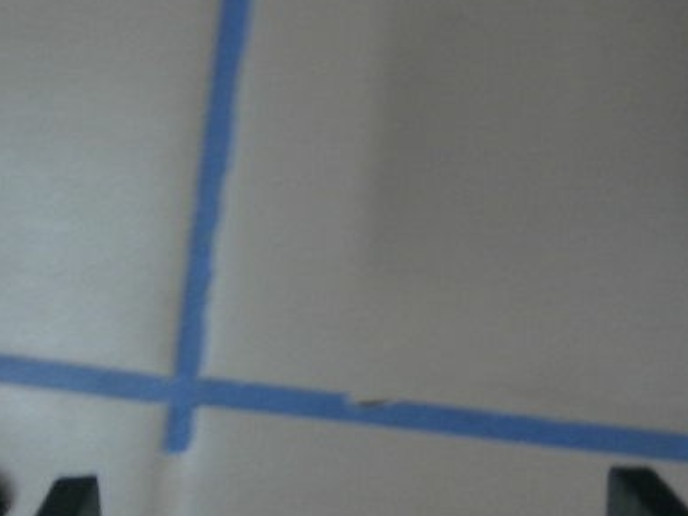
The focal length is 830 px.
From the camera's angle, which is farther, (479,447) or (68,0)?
(479,447)

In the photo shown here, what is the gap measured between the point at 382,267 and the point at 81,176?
4.04 inches

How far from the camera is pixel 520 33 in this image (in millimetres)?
261

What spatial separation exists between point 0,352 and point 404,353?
13.5 cm

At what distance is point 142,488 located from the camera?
0.950 feet

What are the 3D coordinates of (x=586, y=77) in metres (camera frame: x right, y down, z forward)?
(0.076, -0.057, 0.265)

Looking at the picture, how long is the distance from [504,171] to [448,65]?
38 millimetres

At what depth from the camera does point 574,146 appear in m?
0.270

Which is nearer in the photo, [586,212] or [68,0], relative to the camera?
[68,0]

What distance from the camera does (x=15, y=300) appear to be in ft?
0.894

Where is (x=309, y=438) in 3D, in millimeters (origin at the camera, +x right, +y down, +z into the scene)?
(-12, 61, 288)

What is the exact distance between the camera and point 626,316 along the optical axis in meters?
0.284

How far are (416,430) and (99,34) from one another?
167 mm

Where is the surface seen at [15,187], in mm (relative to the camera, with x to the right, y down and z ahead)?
(-107, -23, 264)

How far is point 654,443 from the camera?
0.965 feet

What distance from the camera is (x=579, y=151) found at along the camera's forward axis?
0.270 metres

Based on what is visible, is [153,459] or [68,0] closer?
[68,0]

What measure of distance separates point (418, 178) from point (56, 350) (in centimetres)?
13.3

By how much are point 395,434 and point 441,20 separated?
0.138m

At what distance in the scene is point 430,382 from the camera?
28.6cm

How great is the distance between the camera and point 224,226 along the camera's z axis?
0.887 feet
